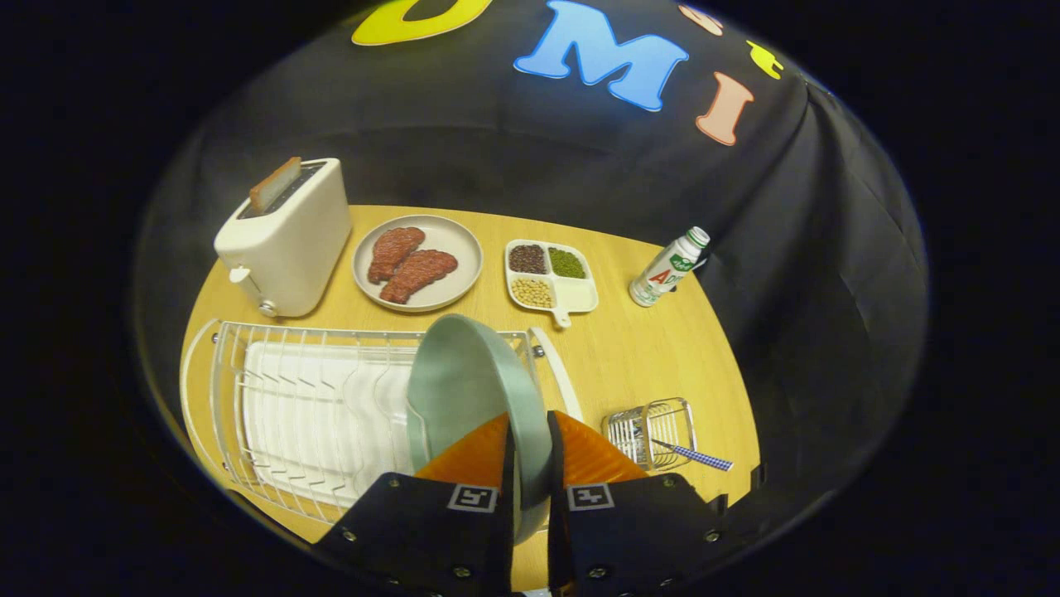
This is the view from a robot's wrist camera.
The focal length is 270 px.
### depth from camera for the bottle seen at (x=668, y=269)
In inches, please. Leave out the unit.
16.5

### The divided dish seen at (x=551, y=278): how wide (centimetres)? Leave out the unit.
16.1

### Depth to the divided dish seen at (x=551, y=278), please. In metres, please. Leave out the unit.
0.445

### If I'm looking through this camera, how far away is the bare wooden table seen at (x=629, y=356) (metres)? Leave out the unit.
0.420

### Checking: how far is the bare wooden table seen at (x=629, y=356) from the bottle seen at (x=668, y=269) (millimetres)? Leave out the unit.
183

